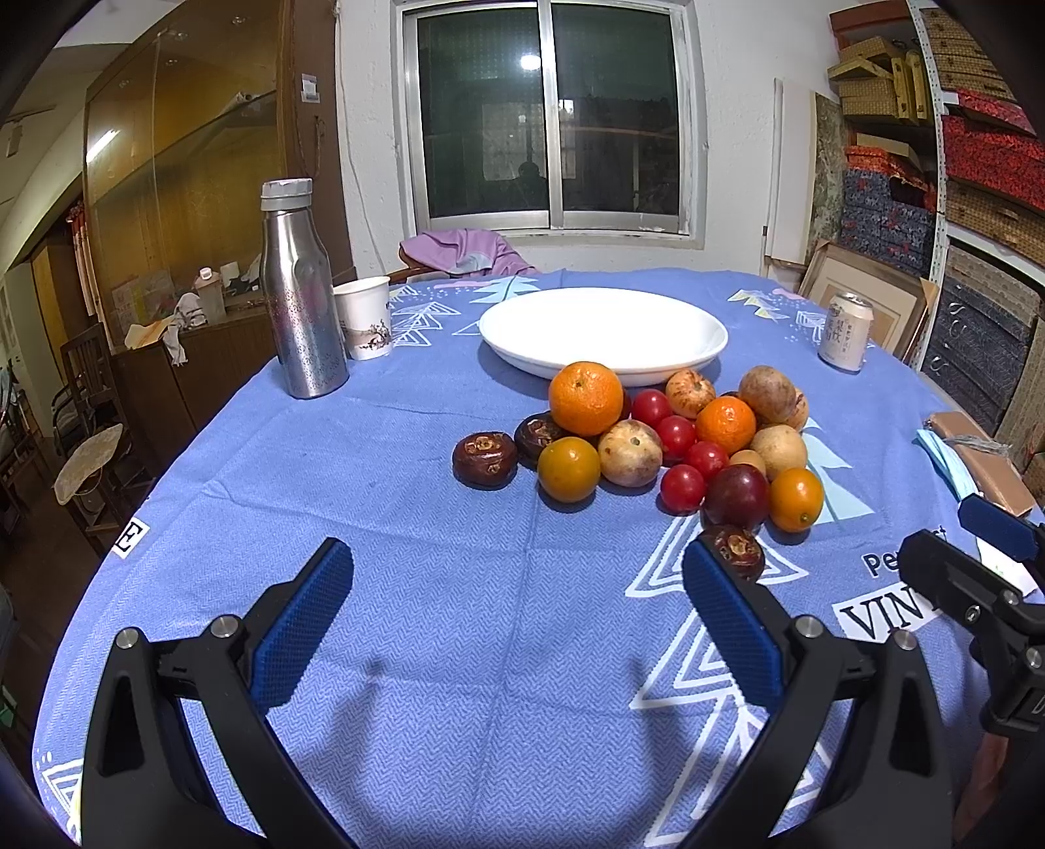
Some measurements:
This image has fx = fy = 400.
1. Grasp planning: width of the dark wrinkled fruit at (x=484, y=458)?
0.041 m
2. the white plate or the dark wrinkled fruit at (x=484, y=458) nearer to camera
Pretty sure it's the dark wrinkled fruit.
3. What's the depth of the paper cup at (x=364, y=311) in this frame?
The camera is 0.398 m from the paper cup at (x=364, y=311).
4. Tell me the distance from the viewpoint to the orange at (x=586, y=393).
Around 0.234 m.
